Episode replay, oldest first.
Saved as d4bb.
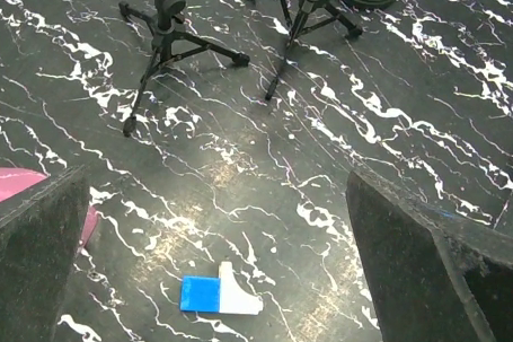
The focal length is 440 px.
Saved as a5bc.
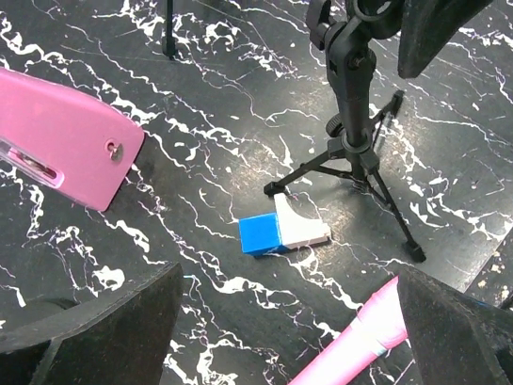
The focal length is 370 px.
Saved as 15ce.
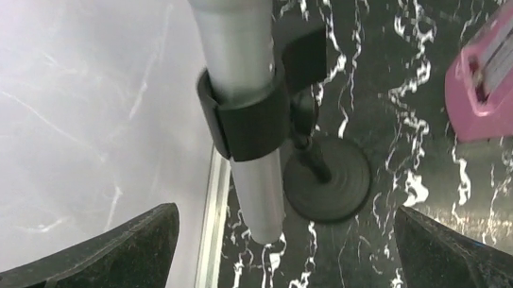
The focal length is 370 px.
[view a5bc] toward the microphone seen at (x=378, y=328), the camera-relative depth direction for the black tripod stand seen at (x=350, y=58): farther
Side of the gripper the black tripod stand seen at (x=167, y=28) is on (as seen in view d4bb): left
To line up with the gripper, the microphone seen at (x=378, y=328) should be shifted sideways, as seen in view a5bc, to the left.
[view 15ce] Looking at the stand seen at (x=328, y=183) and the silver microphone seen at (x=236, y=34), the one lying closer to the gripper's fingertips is the silver microphone.
